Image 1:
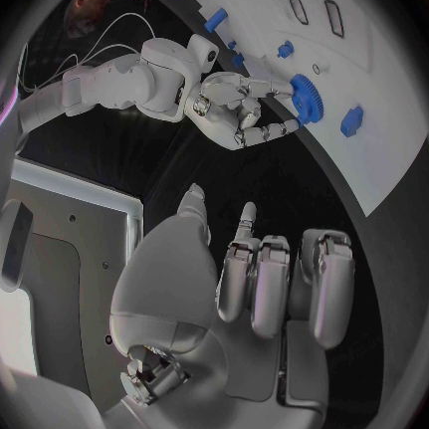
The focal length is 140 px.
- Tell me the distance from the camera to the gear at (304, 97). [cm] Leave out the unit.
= 13.4
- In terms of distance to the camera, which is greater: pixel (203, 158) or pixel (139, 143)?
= pixel (139, 143)
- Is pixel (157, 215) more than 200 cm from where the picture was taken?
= nope
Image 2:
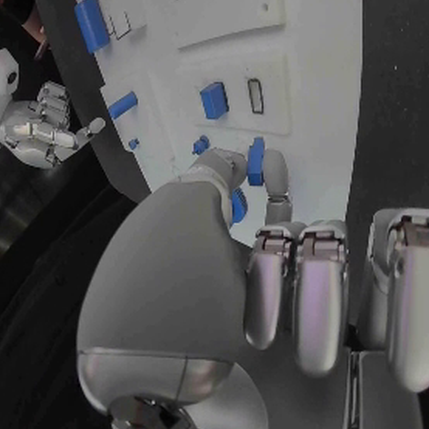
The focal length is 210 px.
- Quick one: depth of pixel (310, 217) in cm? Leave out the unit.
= 19.6
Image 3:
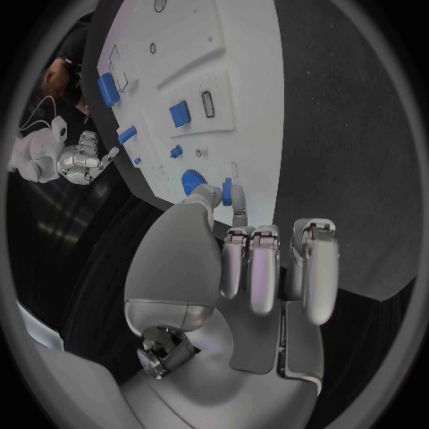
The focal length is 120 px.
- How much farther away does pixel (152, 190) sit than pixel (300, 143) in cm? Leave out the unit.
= 28.3
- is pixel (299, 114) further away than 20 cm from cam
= nope
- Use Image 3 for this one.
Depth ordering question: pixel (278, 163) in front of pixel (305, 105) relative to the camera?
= nope
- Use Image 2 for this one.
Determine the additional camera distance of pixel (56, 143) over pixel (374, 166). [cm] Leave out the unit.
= 11.2
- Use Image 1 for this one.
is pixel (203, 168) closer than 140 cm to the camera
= yep
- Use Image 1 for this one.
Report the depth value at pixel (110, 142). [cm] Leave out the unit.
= 101.6
